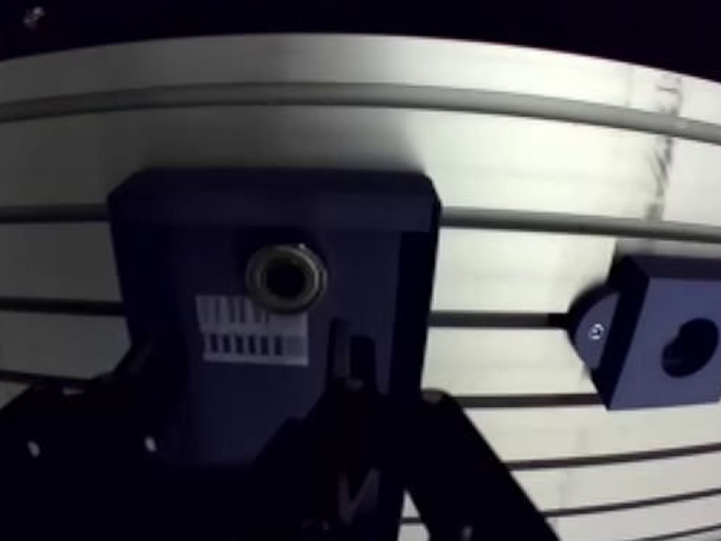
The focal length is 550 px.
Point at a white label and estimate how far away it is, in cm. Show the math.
Position in the image: (251, 335)
Edges: (199, 327), (307, 333)
Apparent size = √((307 - 199)² + (333 - 327)²) = 108 px
Physical size ≈ 5.0 cm
Depth = focal length · physical size / apparent size = 550 · 5.0 / 108 = 25.5 cm
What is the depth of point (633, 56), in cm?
19.3
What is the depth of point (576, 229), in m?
0.234
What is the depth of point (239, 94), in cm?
21.0
